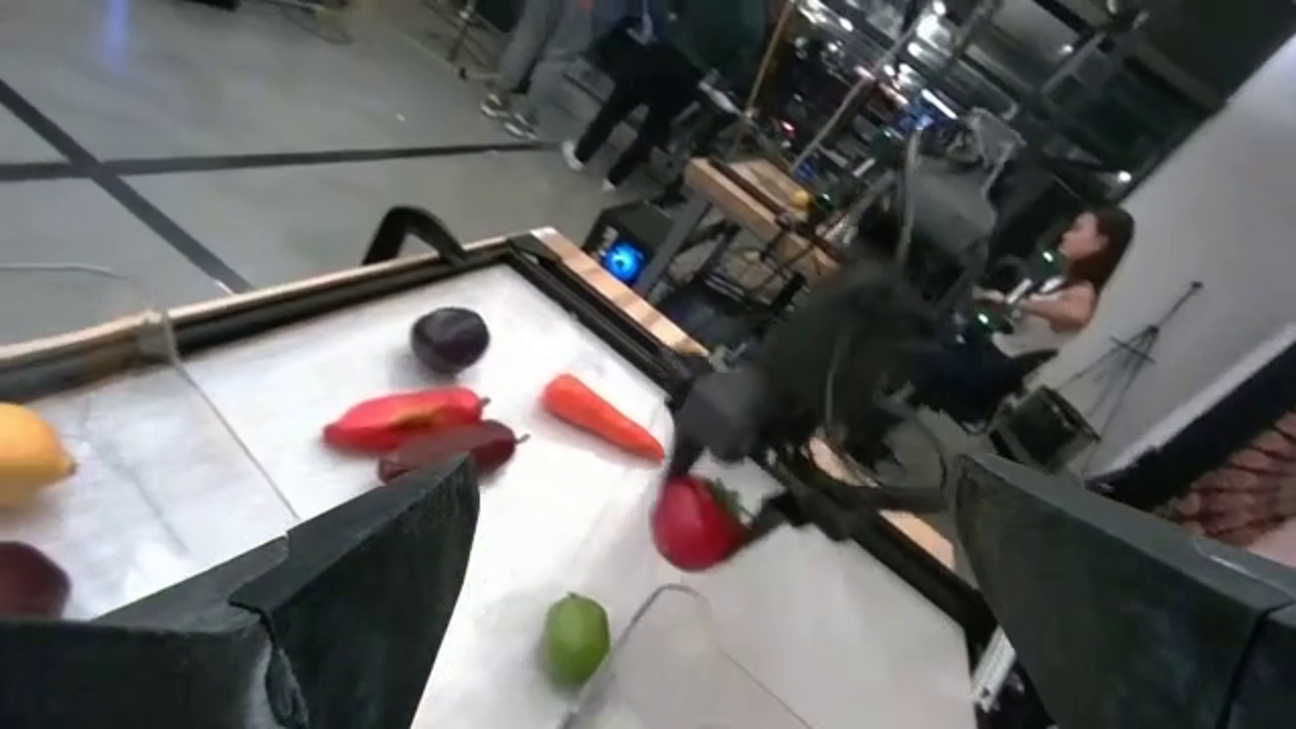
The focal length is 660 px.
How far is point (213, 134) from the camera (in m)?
2.396
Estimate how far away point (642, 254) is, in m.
2.575
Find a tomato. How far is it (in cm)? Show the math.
Position in the image: (699, 533)
Edges: (653, 523), (742, 523)
Apparent size = 742 − 653 = 89 px
Physical size ≈ 5.9 cm
Depth = focal length × physical size / apparent size = 660 × 5.9 / 89 = 43.8 cm
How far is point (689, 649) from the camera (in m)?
0.528
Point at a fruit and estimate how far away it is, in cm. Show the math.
Position in the image: (578, 636)
Edges: (577, 594), (577, 687)
Apparent size = 687 − 594 = 93 px
Physical size ≈ 5.8 cm
Depth = focal length × physical size / apparent size = 660 × 5.8 / 93 = 41.2 cm
